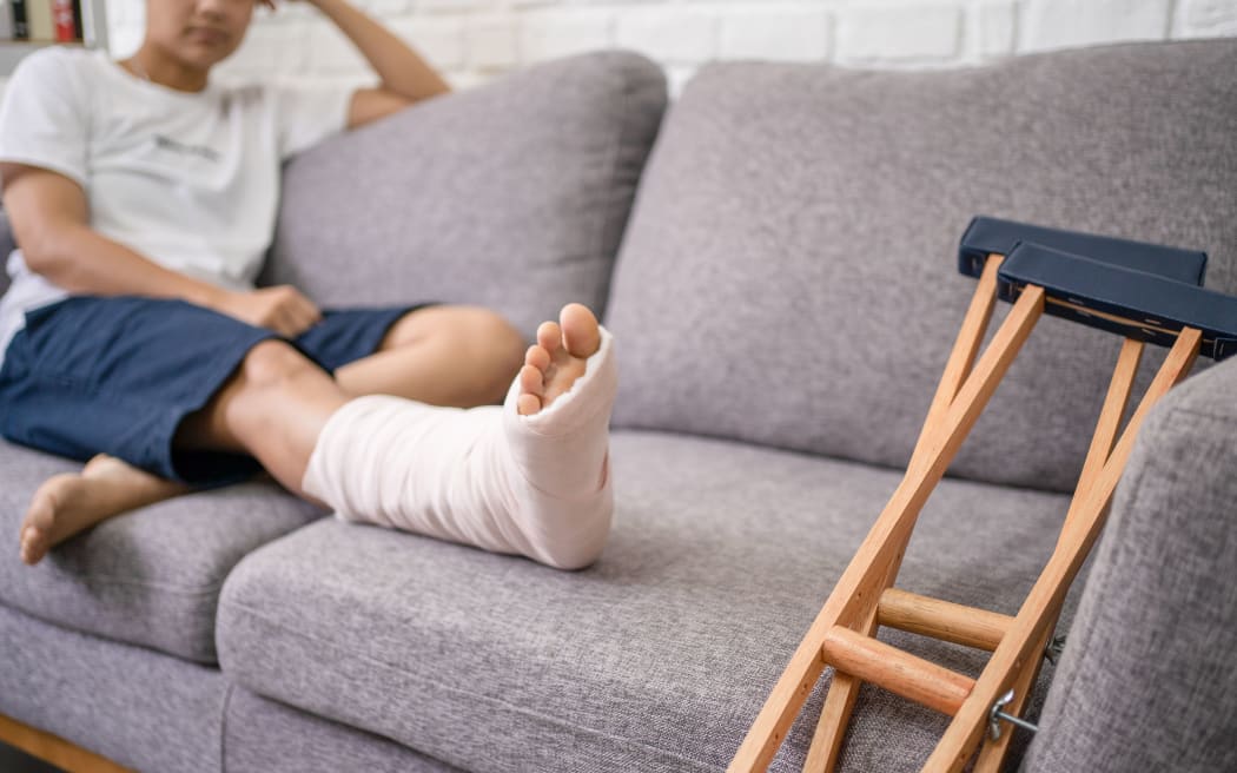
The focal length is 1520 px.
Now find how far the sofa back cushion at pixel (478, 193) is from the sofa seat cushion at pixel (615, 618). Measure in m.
Roughly 0.77 m in a straight line.
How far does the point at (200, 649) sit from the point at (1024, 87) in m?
Around 0.94 m, point to point.
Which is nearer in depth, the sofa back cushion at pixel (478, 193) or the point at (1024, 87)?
Closer: the point at (1024, 87)
